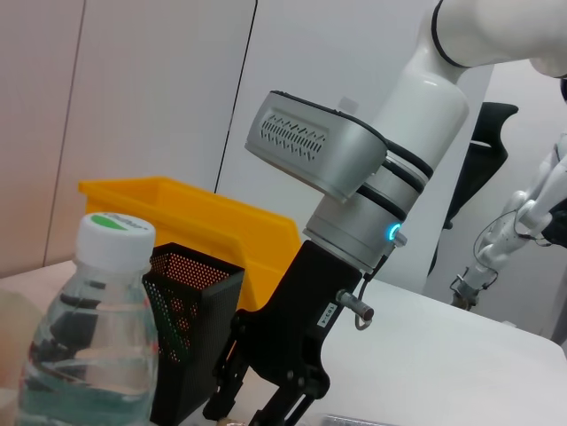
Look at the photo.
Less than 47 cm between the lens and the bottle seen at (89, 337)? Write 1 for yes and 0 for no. 1
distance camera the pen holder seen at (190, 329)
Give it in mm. around 373 mm
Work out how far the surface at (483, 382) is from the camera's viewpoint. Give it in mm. around 599 mm
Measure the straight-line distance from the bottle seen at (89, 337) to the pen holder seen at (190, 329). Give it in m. around 0.154 m
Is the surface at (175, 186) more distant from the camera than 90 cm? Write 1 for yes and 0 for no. 0
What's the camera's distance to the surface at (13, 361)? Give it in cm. around 37.3 cm
